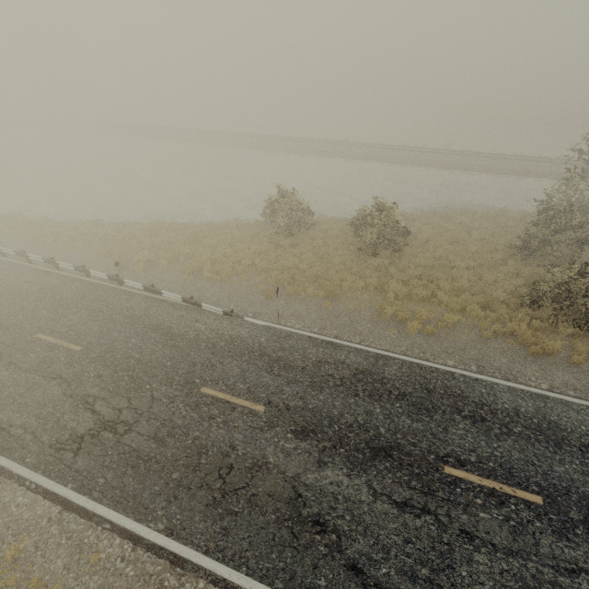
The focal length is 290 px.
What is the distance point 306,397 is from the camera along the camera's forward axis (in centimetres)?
941

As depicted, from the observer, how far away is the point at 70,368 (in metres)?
10.3

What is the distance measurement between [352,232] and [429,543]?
1326cm

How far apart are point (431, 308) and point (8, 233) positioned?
25.1 meters

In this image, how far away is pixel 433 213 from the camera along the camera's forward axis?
22.0 meters

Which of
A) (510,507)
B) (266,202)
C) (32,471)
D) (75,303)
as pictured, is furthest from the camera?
(266,202)

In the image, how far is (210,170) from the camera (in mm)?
31344

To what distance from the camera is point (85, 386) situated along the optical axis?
9719 mm

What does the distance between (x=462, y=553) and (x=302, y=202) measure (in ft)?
51.9

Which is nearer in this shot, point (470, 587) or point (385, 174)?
point (470, 587)

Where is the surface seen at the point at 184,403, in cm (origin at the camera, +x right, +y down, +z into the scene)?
(-345, 342, 923)

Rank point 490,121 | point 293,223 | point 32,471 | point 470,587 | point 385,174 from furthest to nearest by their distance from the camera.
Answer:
point 490,121, point 385,174, point 293,223, point 32,471, point 470,587

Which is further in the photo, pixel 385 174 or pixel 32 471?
pixel 385 174

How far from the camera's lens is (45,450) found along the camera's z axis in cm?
820

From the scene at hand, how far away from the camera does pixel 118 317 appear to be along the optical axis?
1235cm

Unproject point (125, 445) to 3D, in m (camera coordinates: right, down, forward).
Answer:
(-4.74, 4.25, 8.26)
